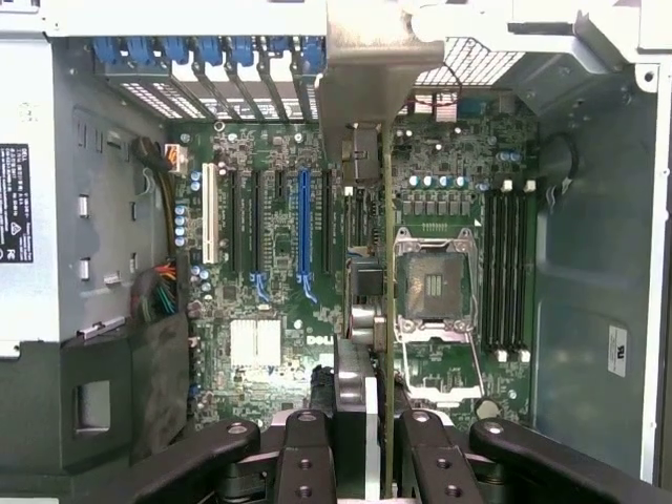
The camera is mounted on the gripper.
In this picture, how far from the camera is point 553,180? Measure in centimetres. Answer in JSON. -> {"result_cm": 33.8}
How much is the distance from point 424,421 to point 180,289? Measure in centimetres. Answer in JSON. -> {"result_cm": 29.1}
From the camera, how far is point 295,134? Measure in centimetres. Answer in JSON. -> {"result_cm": 36.4}
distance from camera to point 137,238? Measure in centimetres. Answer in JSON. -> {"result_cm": 31.6}
